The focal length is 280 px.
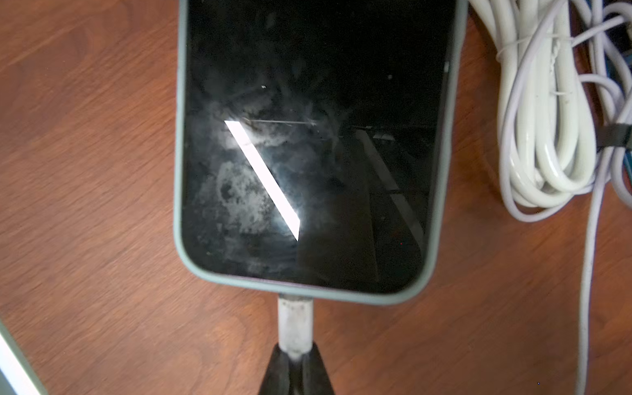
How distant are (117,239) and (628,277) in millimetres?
311

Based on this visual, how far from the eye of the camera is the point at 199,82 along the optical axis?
0.255 feet

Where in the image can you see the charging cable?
[295, 323]

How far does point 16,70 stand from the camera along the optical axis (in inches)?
5.33

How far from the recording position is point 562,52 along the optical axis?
155 mm

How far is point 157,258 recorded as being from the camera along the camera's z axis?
0.14 metres

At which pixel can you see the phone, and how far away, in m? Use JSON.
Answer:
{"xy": [308, 132], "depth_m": 0.076}

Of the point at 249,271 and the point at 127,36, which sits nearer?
the point at 249,271

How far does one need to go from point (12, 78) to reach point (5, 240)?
7.8cm

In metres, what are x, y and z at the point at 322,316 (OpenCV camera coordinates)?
(0.003, 0.063, 0.154)

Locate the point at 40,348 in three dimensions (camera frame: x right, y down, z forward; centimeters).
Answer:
(-14.0, 7.1, 13.0)

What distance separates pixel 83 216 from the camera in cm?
13.7

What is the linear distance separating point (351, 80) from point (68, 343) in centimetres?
17.8

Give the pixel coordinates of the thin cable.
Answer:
(587, 280)

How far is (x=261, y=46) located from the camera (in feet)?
0.24

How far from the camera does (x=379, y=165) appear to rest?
0.07m

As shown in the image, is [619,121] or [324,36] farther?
[619,121]

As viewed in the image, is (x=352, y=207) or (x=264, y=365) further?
(x=264, y=365)

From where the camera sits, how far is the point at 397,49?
0.237 feet

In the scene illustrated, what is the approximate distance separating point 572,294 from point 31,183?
317mm
